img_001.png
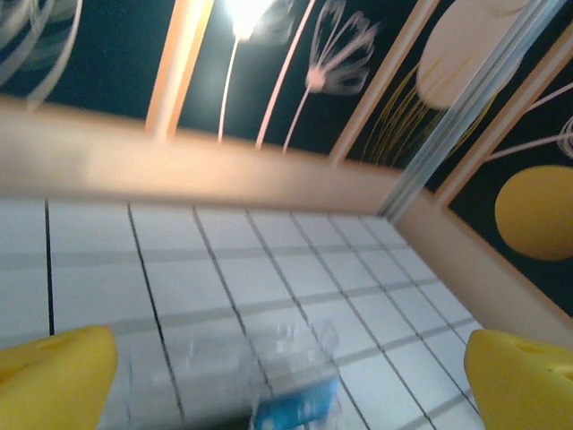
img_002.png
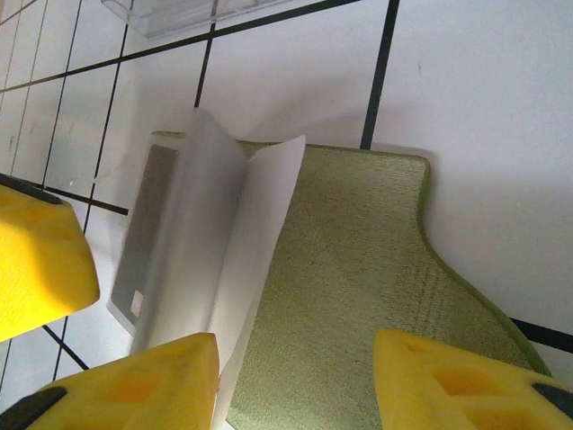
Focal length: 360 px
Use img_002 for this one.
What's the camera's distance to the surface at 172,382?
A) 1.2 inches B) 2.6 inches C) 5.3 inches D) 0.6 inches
B
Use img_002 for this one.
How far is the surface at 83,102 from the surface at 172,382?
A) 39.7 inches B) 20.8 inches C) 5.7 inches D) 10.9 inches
D
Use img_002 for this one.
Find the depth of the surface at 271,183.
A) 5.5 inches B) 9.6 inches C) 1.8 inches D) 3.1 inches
A
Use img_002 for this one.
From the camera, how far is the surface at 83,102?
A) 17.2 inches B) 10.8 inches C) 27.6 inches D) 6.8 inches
B
